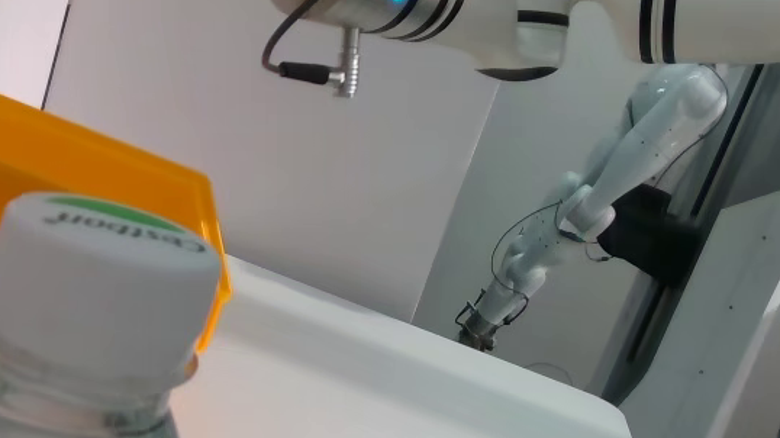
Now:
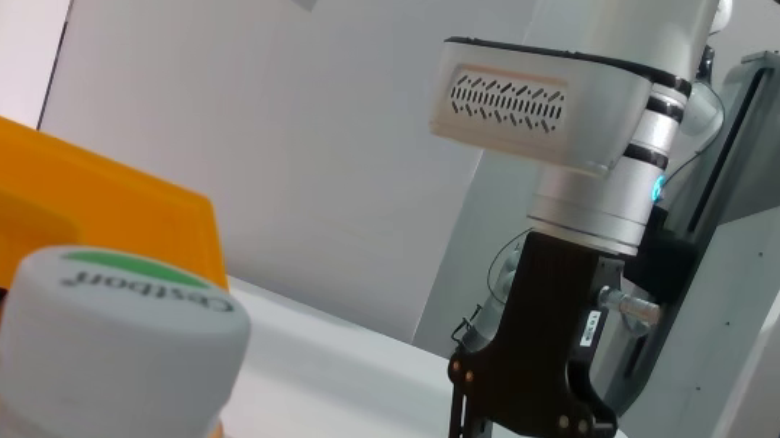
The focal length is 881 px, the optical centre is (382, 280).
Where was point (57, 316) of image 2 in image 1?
[39, 250]
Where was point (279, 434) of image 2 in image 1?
[277, 407]
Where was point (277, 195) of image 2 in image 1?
[278, 176]
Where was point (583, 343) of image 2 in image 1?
moved
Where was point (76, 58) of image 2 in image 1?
[78, 41]
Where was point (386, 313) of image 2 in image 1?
[386, 294]
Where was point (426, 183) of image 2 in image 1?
[426, 164]
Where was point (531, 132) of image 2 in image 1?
moved
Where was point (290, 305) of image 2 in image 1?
[291, 284]
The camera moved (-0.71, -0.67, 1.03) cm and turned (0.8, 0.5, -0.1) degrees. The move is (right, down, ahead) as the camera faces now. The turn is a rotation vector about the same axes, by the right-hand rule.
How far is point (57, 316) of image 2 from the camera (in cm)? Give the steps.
In image 1: (39, 250)
Lens distortion: small
Corrected for the turn = (39, 250) rotated by (-0.8, -0.5, 0.1) degrees = (30, 262)
Shift in y = 262 - 316 = -54 px
Pixels from centre = 262 - 280 = -18 px
Depth = (focal length * move down - pixels from centre * move ahead) / shift = (881 * (-0.67) - (-18) * 1.03) / (-54) = (-590.27 - (-18.54)) / (-54) = -571.73 / (-54) = 10.6 cm
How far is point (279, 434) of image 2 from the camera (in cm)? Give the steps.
In image 1: (277, 407)
Lens distortion: small
Corrected for the turn = (277, 407) rotated by (-0.8, -0.5, 0.1) degrees = (269, 420)
Shift in y = 420 - 434 = -14 px
Pixels from centre = 420 - 280 = 140 px
Depth = (focal length * move down - pixels from centre * move ahead) / shift = (881 * (-0.67) - 140 * 1.03) / (-14) = (-590.27 - 144.2) / (-14) = -734.47 / (-14) = 52.5 cm
